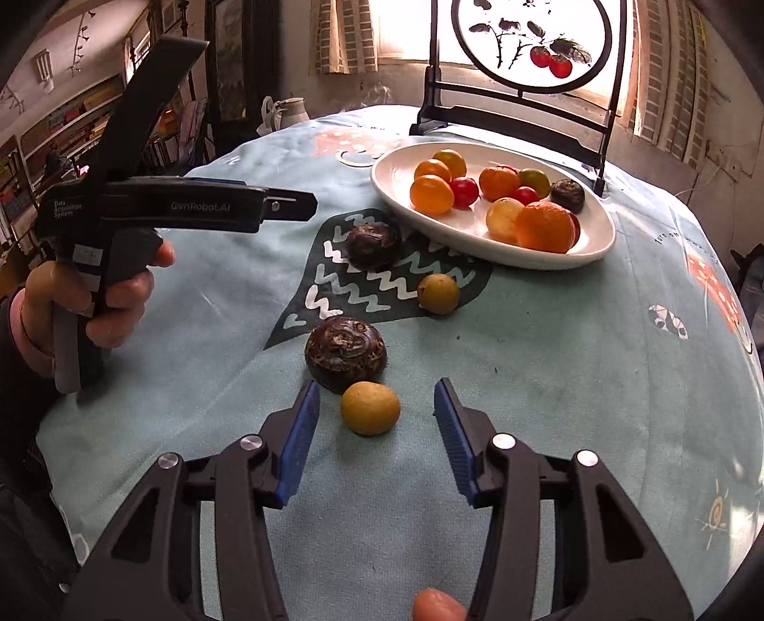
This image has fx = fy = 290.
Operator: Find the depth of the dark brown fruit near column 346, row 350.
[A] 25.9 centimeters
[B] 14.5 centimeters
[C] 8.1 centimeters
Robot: B
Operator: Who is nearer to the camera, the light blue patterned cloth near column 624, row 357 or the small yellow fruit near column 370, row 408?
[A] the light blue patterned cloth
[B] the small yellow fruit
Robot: B
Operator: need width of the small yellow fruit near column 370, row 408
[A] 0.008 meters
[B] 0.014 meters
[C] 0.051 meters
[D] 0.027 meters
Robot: D
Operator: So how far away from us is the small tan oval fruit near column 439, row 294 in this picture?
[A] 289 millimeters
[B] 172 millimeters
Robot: B
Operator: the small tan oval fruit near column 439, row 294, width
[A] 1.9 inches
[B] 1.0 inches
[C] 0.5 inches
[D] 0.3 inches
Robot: B
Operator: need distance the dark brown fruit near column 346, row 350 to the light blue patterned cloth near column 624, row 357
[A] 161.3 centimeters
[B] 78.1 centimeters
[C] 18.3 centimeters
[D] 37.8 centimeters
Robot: C
